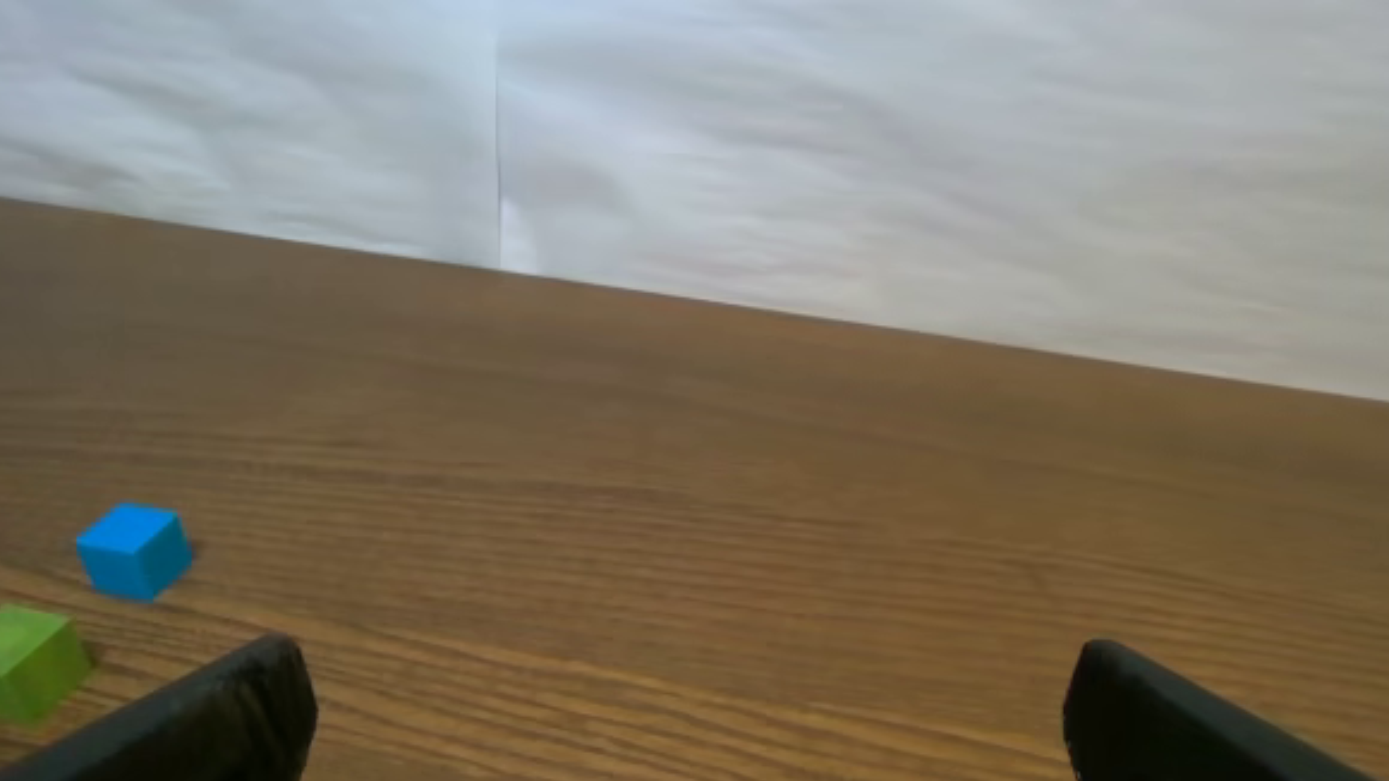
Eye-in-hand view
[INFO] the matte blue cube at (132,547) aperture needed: 4.2 centimeters
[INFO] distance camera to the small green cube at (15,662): 25.8 centimeters
